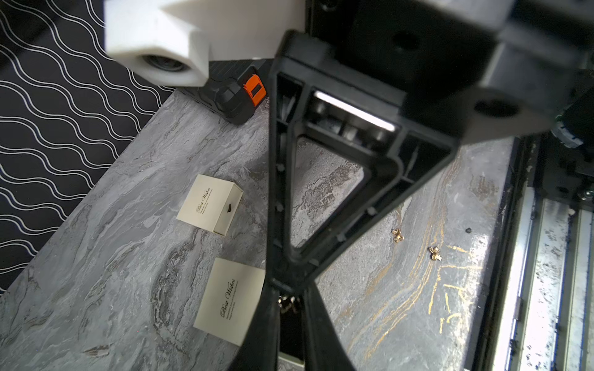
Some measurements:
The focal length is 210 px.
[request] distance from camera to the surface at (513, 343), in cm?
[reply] Its depth is about 21 cm.
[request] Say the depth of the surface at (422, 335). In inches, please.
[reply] Depth: 9 in.
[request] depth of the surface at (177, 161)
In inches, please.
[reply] I'd say 18 in.
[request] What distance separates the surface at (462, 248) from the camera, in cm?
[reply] The camera is 25 cm from the surface at (462, 248).
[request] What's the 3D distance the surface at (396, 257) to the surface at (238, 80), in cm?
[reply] The distance is about 37 cm.
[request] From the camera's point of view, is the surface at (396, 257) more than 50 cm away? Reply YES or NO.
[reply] NO
